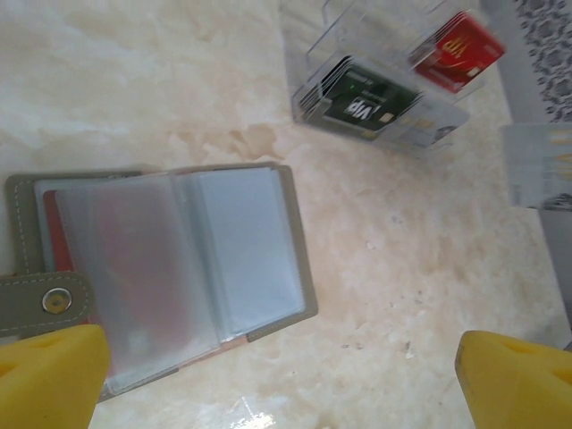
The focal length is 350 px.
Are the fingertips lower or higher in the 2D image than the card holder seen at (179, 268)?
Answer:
lower
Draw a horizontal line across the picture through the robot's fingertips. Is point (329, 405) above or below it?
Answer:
below
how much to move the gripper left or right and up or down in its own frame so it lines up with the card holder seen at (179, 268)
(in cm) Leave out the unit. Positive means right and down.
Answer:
[-5.3, 3.1]
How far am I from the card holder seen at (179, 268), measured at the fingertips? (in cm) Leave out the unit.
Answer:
10.1
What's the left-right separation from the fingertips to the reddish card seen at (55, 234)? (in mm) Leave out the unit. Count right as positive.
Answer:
-99
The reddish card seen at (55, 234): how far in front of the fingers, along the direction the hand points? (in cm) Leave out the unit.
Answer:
6.3
